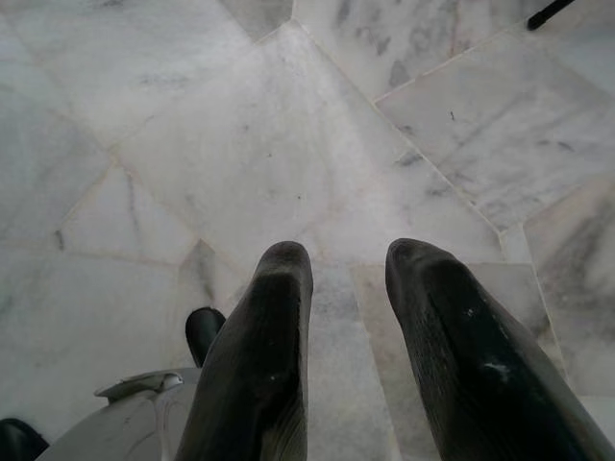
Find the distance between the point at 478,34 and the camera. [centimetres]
75.2 centimetres
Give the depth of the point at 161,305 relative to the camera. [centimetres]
63.9 centimetres
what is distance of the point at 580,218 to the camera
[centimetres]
71.9 centimetres
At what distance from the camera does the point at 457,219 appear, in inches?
27.6 inches
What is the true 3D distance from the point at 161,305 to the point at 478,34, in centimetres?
77.1 centimetres
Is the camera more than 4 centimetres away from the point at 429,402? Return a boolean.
true
